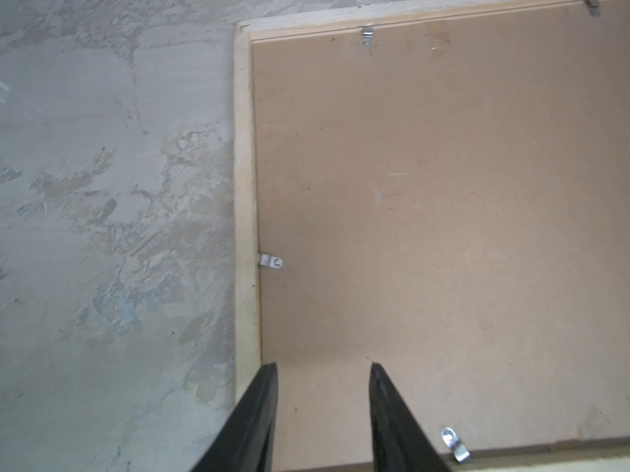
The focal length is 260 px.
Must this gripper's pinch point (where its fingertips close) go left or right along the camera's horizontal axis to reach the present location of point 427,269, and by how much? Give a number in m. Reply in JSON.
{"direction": "right", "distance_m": 0.079}

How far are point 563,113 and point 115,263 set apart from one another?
1.227 feet

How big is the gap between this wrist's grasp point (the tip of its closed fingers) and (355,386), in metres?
0.096

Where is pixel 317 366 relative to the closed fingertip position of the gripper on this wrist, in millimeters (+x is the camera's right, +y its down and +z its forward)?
(0, 34, 86)

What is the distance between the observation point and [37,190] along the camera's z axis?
23.0 cm

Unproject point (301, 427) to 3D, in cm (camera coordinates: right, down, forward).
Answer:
(-0.9, 11.5, 17.4)

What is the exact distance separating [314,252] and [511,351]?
14.6cm

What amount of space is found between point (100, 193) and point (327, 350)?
218 mm

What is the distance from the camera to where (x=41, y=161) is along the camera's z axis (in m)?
0.236

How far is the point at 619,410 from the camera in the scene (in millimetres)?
161

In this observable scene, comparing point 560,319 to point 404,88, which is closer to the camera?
point 560,319

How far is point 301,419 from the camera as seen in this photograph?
0.175 metres

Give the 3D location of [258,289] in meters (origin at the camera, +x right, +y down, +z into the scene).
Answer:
(-0.041, 0.036, 0.197)

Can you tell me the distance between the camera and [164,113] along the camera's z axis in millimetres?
238

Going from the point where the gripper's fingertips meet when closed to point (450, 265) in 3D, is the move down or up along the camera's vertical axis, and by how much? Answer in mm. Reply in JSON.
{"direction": "up", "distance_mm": 29}

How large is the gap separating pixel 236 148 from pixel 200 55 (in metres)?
0.103

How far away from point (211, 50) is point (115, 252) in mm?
190

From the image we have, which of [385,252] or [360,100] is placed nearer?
[385,252]

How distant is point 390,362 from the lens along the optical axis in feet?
0.584

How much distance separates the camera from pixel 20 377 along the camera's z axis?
0.196 m

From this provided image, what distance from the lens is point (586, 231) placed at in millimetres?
186

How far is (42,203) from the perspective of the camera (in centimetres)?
22.6

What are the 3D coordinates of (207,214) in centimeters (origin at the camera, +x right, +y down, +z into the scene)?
(-8.5, -1.6, 21.2)

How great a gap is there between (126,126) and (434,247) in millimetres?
277

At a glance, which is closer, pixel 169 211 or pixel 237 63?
pixel 169 211
